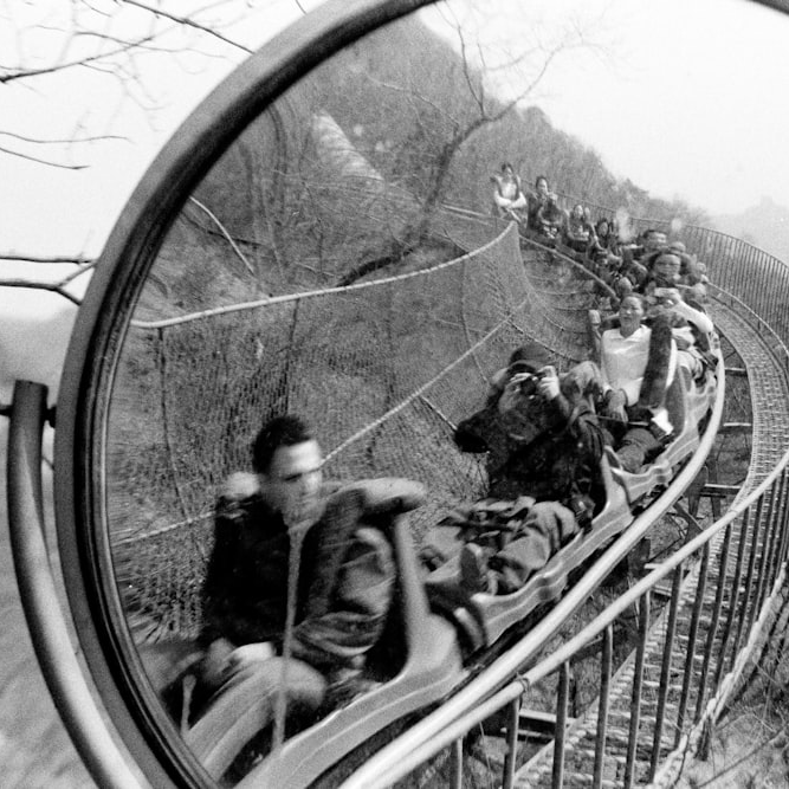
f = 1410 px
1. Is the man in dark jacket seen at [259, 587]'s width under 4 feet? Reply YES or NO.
YES.
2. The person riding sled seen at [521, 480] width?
1.7 feet.
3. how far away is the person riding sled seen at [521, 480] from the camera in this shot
15.2 feet.
